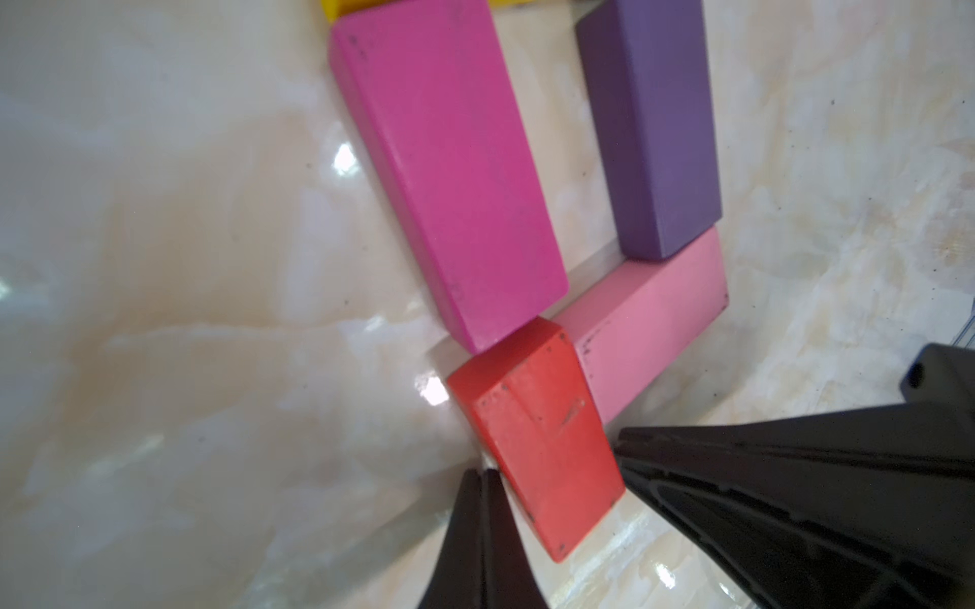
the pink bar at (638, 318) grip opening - 3 centimetres
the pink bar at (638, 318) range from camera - 9 centimetres
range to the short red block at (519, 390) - 8 centimetres
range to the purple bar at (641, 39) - 8 centimetres
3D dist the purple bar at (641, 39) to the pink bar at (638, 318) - 6 centimetres
